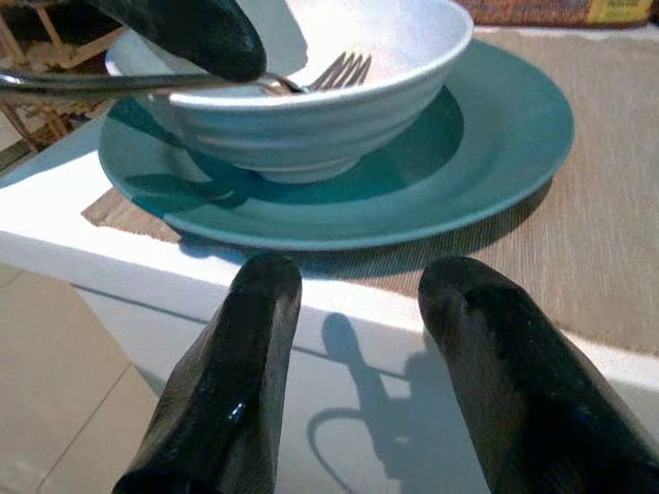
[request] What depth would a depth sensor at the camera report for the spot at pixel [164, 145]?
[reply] 21.8 cm
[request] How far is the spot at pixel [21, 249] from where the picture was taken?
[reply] 20.9 cm
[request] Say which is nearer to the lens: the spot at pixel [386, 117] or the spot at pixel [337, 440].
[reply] the spot at pixel [386, 117]
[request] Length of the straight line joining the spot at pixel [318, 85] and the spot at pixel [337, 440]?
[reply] 23.6 cm
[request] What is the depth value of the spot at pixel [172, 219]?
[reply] 15.5 cm
